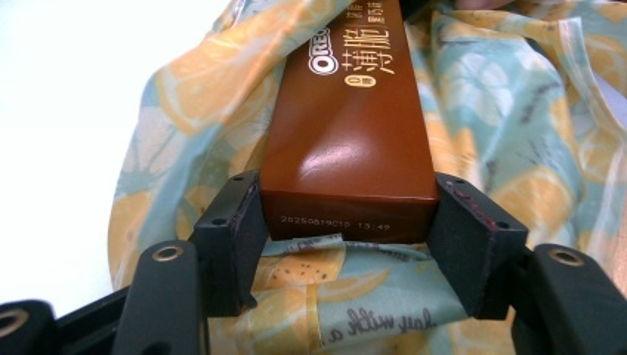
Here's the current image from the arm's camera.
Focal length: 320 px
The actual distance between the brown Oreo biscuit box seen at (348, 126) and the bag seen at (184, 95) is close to 2.1 inches.
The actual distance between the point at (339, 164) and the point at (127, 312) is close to 2.4 inches.
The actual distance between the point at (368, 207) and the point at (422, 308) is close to 1.1 inches.
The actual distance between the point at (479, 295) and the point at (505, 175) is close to 2.8 inches.
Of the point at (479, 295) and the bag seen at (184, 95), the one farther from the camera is the bag seen at (184, 95).
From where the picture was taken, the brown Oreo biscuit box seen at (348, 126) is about 3.9 inches away.
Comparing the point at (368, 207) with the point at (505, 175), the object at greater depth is the point at (505, 175).
